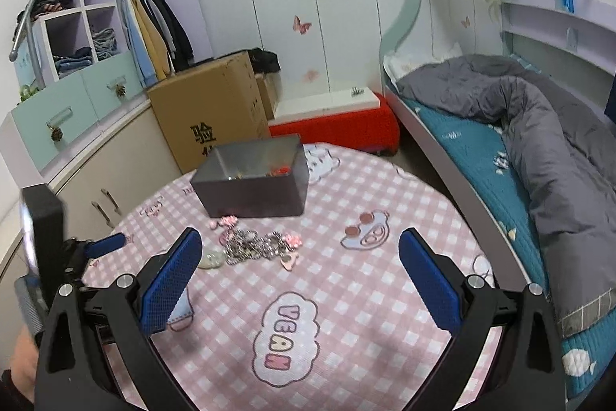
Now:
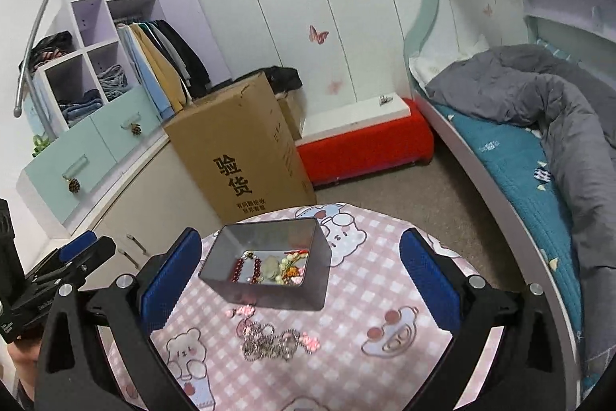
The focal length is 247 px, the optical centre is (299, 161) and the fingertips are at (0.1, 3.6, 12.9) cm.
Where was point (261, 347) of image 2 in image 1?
[244, 248]
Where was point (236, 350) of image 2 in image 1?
[218, 256]
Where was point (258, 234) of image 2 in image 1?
[246, 159]
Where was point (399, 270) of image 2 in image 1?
[370, 184]
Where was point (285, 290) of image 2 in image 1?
[270, 193]
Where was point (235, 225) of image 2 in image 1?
[224, 148]
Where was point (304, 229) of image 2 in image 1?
[287, 154]
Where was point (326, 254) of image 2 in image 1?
[305, 175]
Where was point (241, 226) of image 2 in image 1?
[230, 148]
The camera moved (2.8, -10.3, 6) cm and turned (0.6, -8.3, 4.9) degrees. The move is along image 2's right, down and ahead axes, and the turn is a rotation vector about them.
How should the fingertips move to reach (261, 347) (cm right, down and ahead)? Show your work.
In image 1: (244, 248)
Lens distortion: too large to triangulate
Depth by eye ≈ 22.5 cm
Right of the camera ≈ -4.5 cm
Down from the camera ≈ 21.6 cm
Offset = (right, down, depth) − fingertips = (-4.5, 21.6, 22.5) − (0.1, 3.6, 12.9) = (-4.6, 18.0, 9.6) cm
Would closing now pinch that exact spot? no
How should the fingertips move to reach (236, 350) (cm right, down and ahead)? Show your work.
In image 1: (218, 256)
Lens distortion: too large to triangulate
Depth by eye ≈ 22.9 cm
Right of the camera ≈ -7.7 cm
Down from the camera ≈ 23.0 cm
Offset = (right, down, depth) − fingertips = (-7.7, 23.0, 22.9) − (0.1, 3.6, 12.9) = (-7.8, 19.4, 10.0) cm
Would closing now pinch that exact spot? no
